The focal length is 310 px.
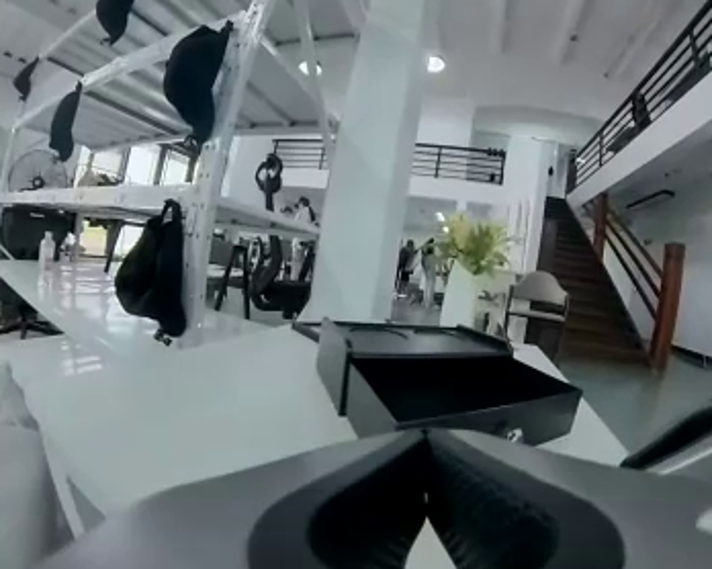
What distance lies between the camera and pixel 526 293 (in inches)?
93.60

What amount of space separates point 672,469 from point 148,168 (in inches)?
266.98

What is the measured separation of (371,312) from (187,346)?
1.700 ft

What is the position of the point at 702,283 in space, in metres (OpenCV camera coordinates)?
(4.576, -0.005, 2.527)

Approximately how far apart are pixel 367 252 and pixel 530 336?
2317mm

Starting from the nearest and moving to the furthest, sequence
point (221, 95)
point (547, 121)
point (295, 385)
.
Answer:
point (295, 385) → point (221, 95) → point (547, 121)

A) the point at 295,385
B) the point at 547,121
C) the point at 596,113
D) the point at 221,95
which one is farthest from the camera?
the point at 547,121

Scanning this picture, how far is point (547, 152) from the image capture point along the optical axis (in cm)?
247.5

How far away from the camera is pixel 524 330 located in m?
2.59

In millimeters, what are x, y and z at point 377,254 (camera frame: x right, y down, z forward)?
(64, -92, 947)

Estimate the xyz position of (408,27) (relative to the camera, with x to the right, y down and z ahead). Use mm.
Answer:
(143, -922, 906)

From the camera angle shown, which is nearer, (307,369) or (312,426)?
(312,426)

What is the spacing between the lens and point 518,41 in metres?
4.84

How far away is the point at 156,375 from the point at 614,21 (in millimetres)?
7224

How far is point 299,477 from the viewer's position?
0.07m

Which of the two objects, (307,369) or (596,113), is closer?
(307,369)

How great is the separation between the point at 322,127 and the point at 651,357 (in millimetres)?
3515

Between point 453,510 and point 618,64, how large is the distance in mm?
7901

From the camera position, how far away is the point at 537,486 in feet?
0.17

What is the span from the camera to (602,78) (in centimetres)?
441.6

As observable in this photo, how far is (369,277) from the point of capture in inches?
37.70

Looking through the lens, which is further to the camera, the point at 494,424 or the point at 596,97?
the point at 596,97

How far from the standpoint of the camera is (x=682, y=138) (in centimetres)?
182.9
